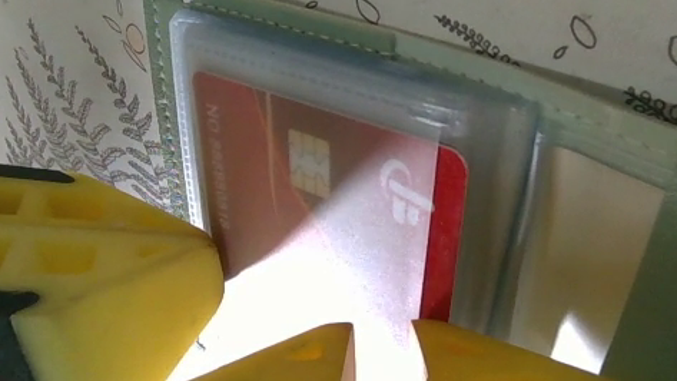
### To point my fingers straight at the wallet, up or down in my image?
up

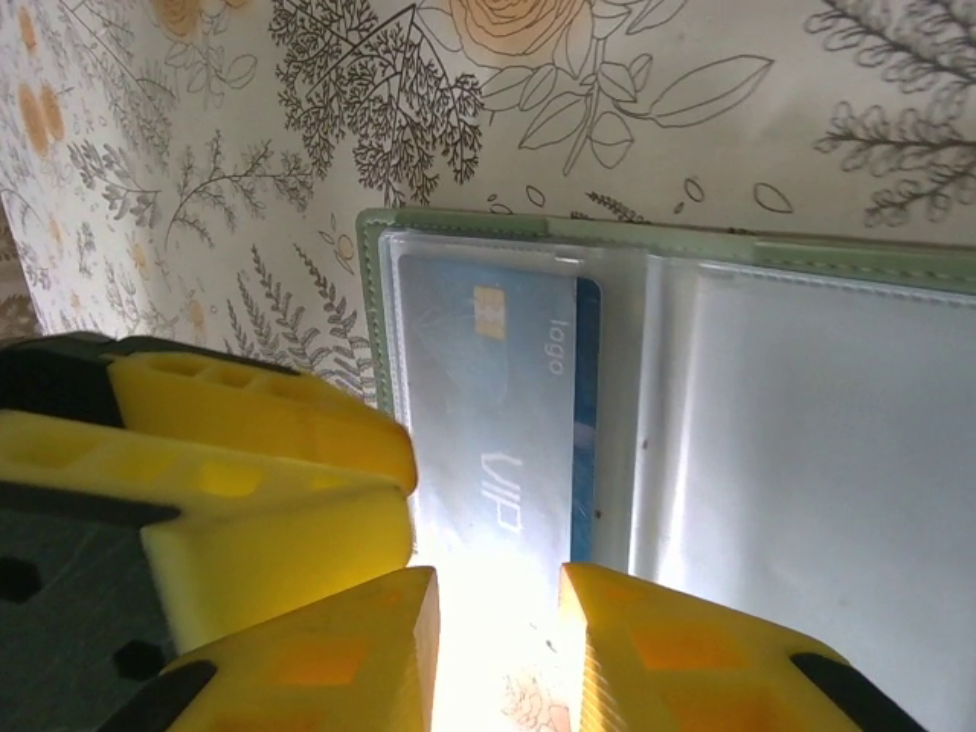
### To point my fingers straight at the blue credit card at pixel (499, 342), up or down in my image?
up

